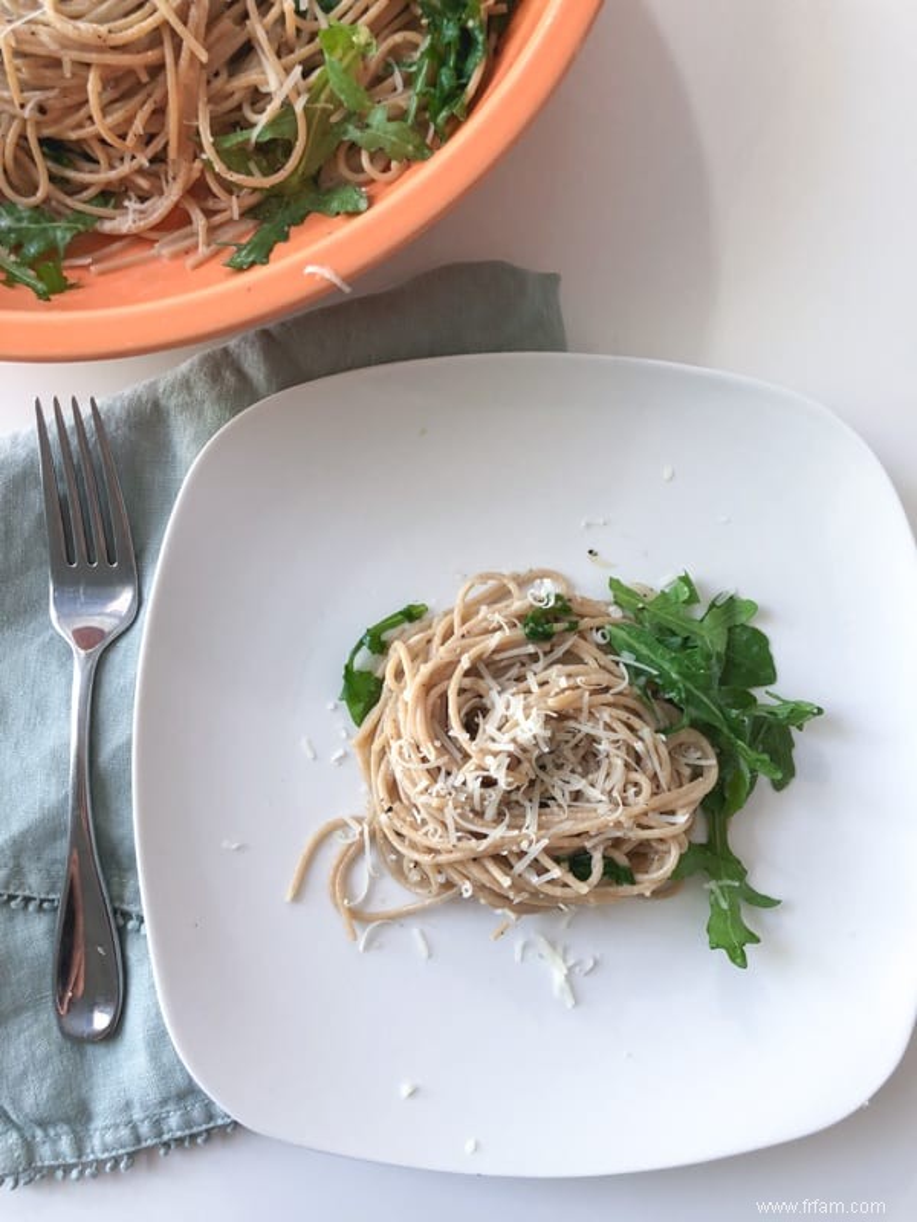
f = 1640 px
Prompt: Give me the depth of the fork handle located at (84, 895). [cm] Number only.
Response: 49.8

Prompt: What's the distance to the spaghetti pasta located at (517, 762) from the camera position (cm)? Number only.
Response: 49.3

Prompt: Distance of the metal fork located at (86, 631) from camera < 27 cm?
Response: no

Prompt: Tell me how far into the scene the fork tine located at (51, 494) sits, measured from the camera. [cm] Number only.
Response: 50.6

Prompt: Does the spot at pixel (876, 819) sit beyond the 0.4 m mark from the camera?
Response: yes

